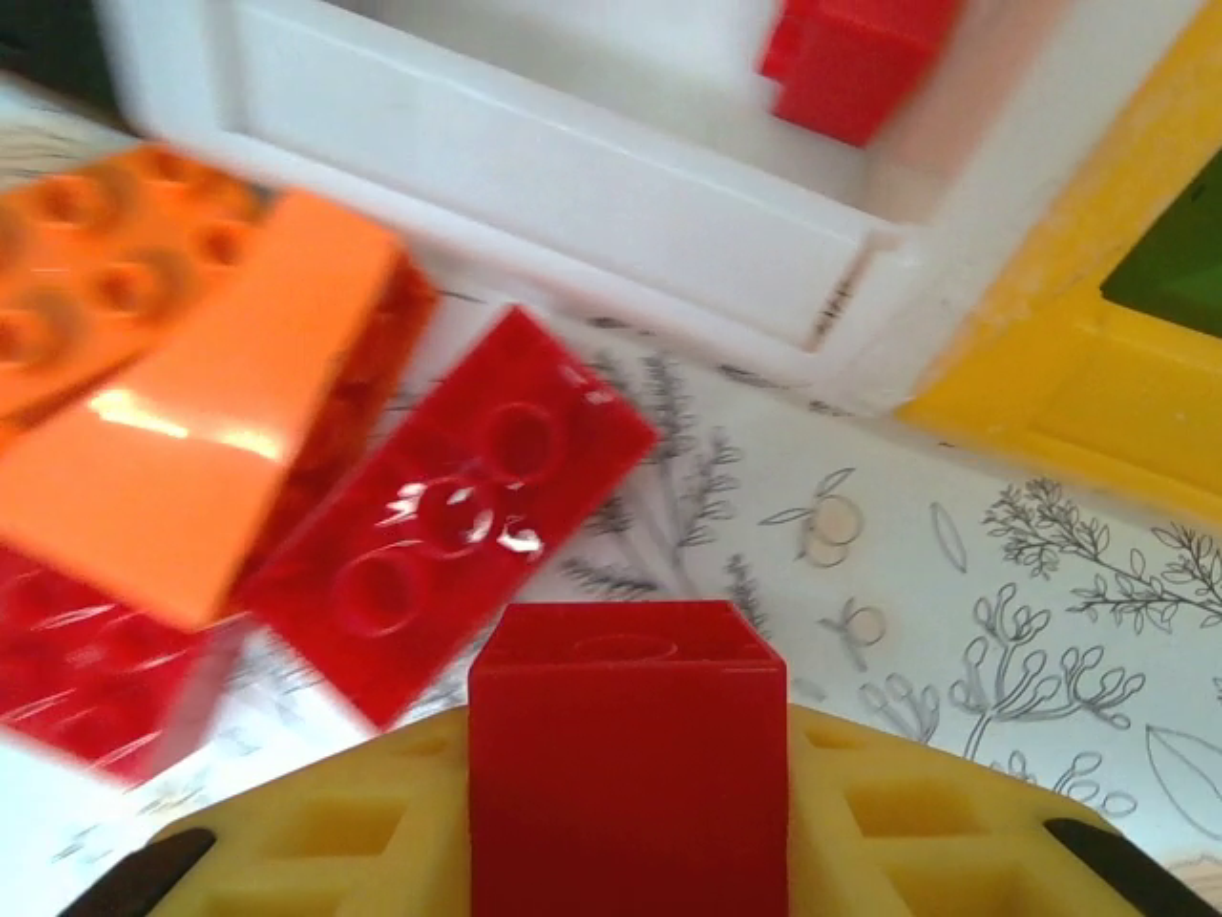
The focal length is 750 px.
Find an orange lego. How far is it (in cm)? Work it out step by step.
Position in the image: (155, 488)
Opposite edges: (77, 575), (375, 224)
Size in pixels = √((375 − 77)² + (575 − 224)²) = 460 px
Real size ≈ 6.6 cm
Depth = focal length × real size / size in pixels = 750 × 6.6 / 460 = 10.8 cm
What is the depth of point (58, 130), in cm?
14.0
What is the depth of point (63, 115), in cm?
14.1
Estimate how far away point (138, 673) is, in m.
0.115
